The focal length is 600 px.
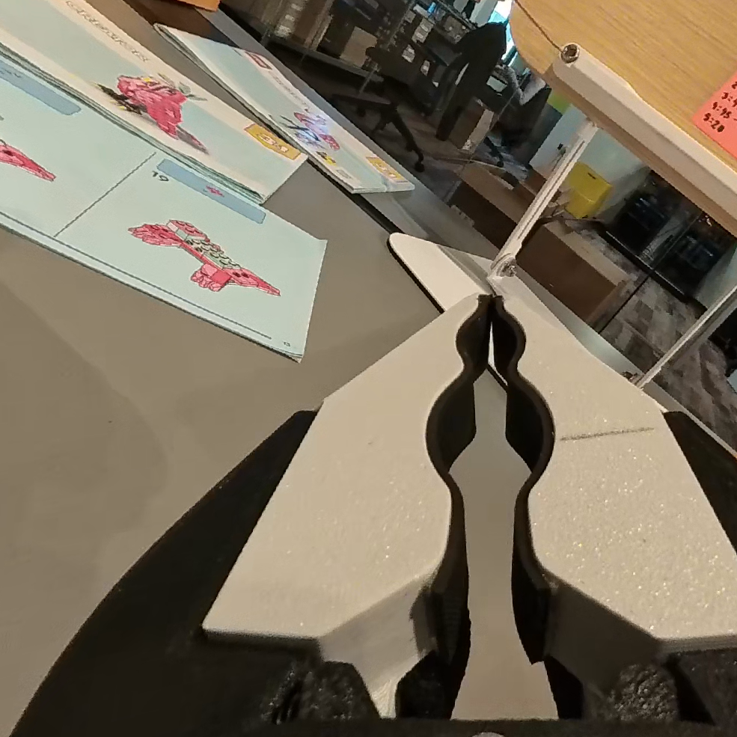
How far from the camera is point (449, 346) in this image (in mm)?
111

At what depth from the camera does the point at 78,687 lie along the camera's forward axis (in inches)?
2.70

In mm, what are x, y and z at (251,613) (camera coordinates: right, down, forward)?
(-12, 27, 72)

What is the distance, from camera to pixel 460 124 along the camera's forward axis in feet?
14.093

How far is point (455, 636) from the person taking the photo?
0.188m

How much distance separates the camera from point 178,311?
0.247 m

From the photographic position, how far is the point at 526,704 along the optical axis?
0.184 meters

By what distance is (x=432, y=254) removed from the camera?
440 mm

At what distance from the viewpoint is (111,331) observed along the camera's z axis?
22.2 cm

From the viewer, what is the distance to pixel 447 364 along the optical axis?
10.7 cm
